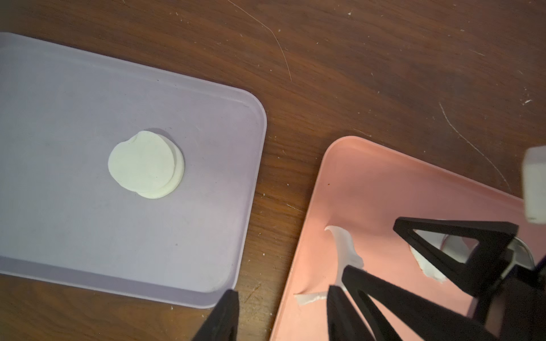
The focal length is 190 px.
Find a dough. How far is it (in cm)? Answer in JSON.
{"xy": [141, 160], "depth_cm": 20.4}
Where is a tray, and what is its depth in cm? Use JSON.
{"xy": [84, 235], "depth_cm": 20.2}
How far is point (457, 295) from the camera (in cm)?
23.5
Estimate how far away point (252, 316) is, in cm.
21.3
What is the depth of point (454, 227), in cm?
15.9
